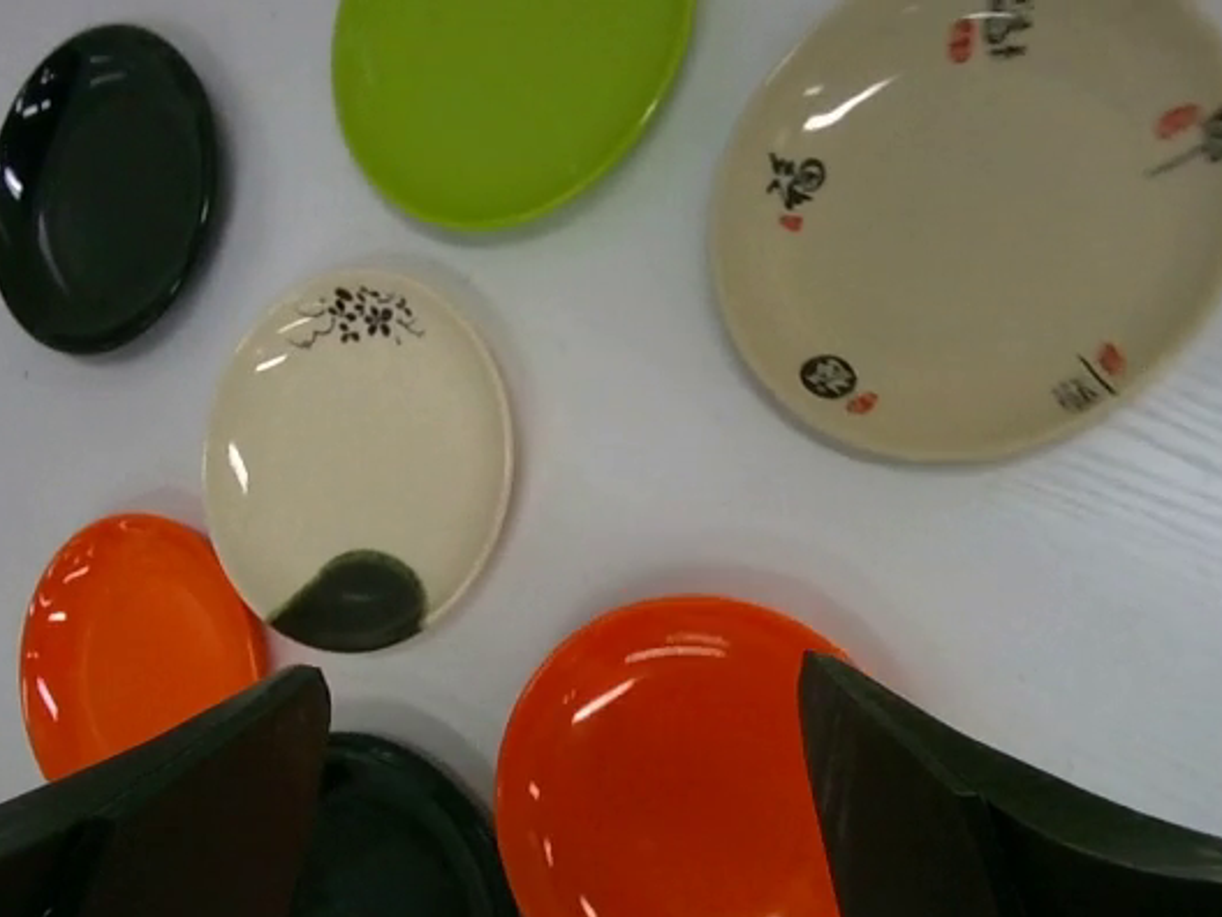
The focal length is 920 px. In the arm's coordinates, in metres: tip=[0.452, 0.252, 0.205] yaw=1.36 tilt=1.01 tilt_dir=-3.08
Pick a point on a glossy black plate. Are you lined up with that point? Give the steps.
Glossy black plate: pixel (105, 172)
Going straight down, the gripper lands at: (776, 654)
Offset right in the image: about -0.311 m
Offset up in the image: about 0.227 m
Image right, in the arm's axes = (cos(yaw), sin(yaw)) = (cos(1.36), sin(1.36)) = (0.209, 0.978)
Image up, in the arm's axes = (-sin(yaw), cos(yaw)) = (-0.978, 0.209)
Move = offset right * image right + offset up * image up = -0.311 * (0.209, 0.978) + 0.227 * (-0.978, 0.209) = (-0.287, -0.257) m
Goal = tip + move = (0.452, 0.252) + (-0.287, -0.257) = (0.165, -0.005) m
Distance to move = sqrt((-0.287)^2 + (-0.257)^2) = 0.385 m
Lined up (within 0.02 m)? 0.385 >= 0.02, so no
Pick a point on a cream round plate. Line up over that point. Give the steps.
Cream round plate: pixel (984, 202)
Going straight down, the gripper lands at: (776, 654)
Offset right in the image: about 0.068 m
Offset up in the image: about 0.139 m
Image right, in the arm's axes = (cos(yaw), sin(yaw)) = (cos(1.36), sin(1.36)) = (0.209, 0.978)
Image up, in the arm's axes = (-sin(yaw), cos(yaw)) = (-0.978, 0.209)
Move = offset right * image right + offset up * image up = 0.068 * (0.209, 0.978) + 0.139 * (-0.978, 0.209) = (-0.122, 0.096) m
Goal = tip + move = (0.452, 0.252) + (-0.122, 0.096) = (0.330, 0.348) m
Distance to move = sqrt((-0.122)^2 + 0.096^2) = 0.155 m
Lined up before moving (within 0.02 m)? 0.155 >= 0.02, so no
